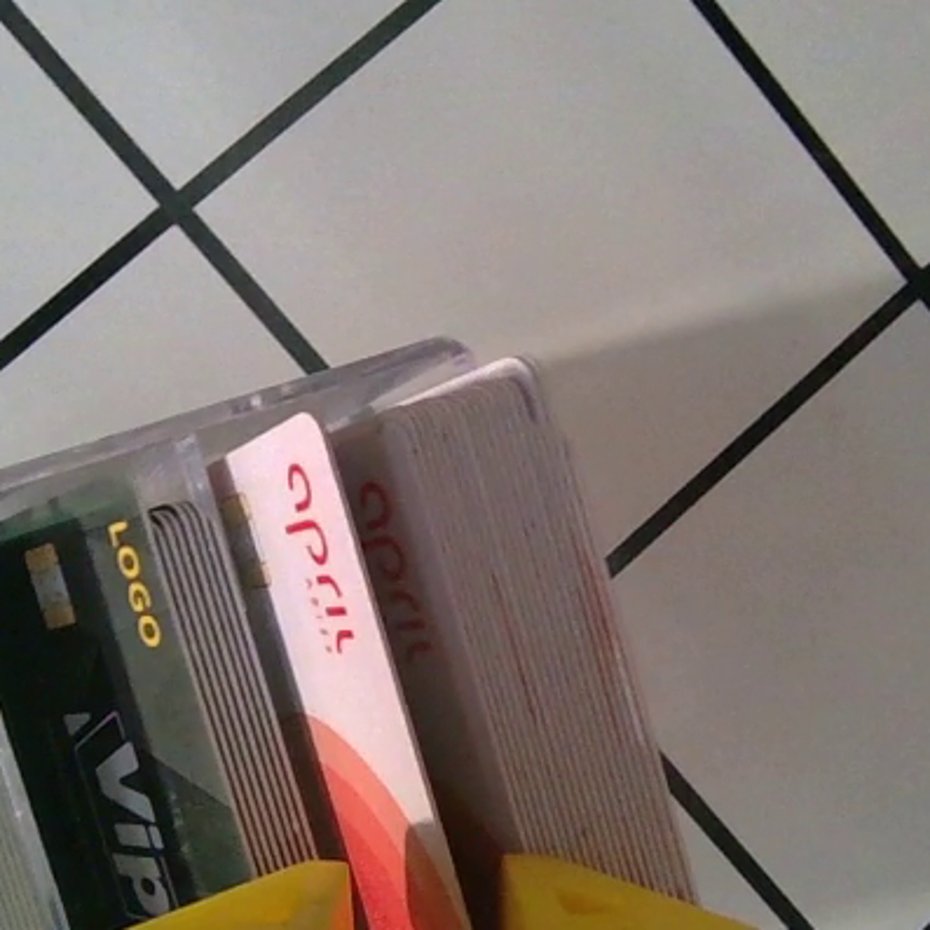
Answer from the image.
Operator: Is 2 cm more than the distance from the fingertips to the dark card @ (90, 743)? Reply YES or NO.
Robot: NO
Operator: The white-and-red plastic credit card @ (359, 767) within 3 cm of the fingers' ends? Reply YES or NO.
Robot: YES
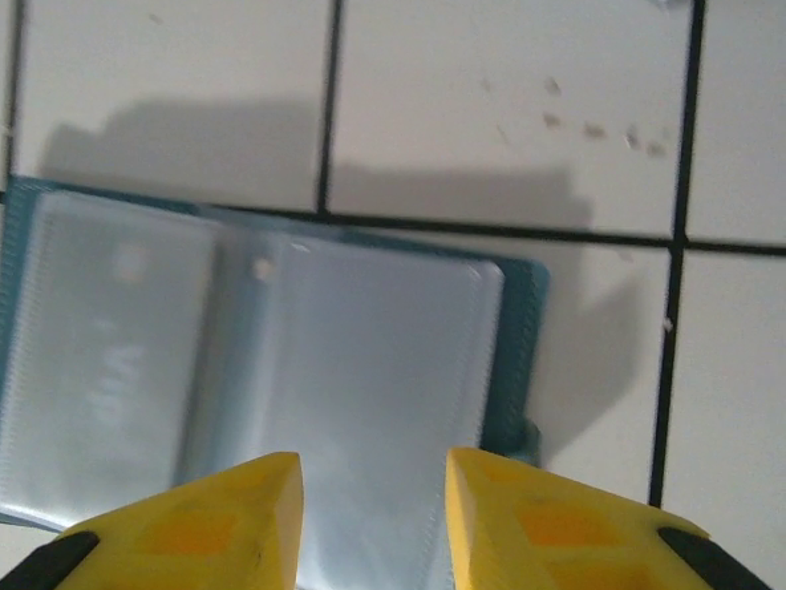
Operator: Is 9 cm more than the distance from the fingertips to the card holder @ (268, 360)? Reply YES or NO.
Robot: YES
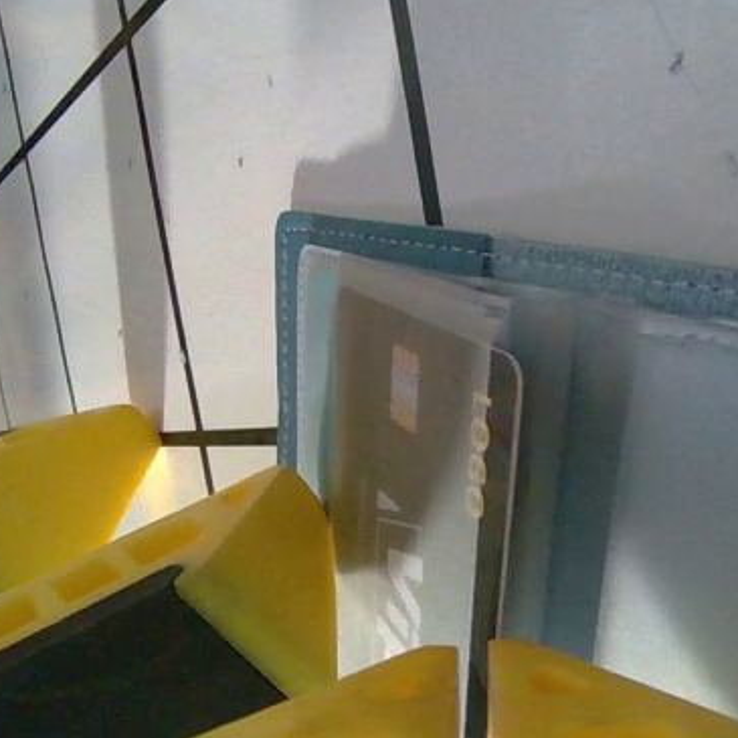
Operator: Is 2 cm more than the distance from the fingertips to the pale credit card @ (415, 443)? Reply YES or NO.
Robot: NO
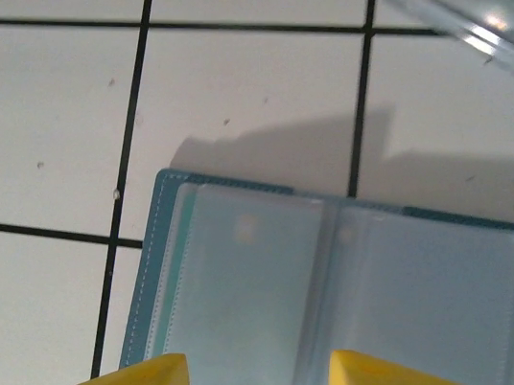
Operator: Is 20 cm more than the distance from the fingertips to the card holder @ (345, 287)? Reply YES or NO.
Robot: YES
